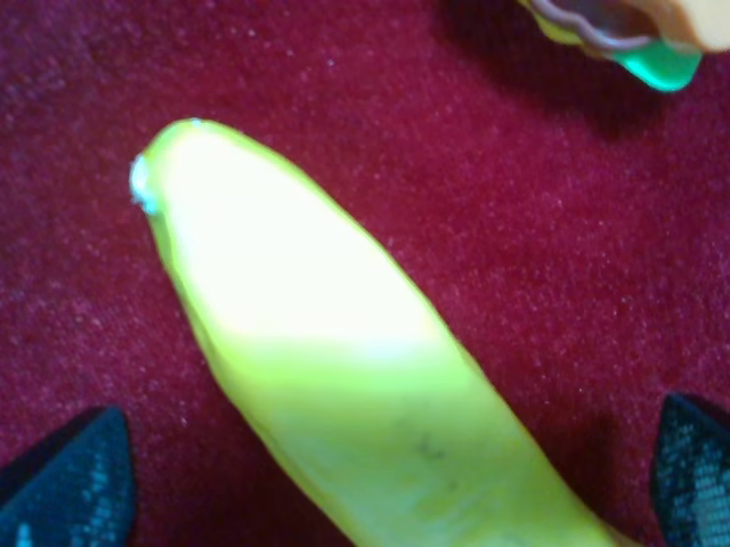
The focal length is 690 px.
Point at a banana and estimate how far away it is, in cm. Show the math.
Pixel: (366, 399)
Edge pixels: (267, 447), (433, 307)
Apparent size = √((433 − 267)² + (447 − 307)²) = 217 px
True size ≈ 3.0 cm
Distance from the camera = focal length × true size / apparent size = 690 × 3.0 / 217 = 9.5 cm
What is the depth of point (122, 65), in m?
0.108
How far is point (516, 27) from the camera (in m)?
0.120
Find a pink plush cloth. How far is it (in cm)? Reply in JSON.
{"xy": [549, 194], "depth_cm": 13.0}
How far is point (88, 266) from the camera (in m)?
0.114
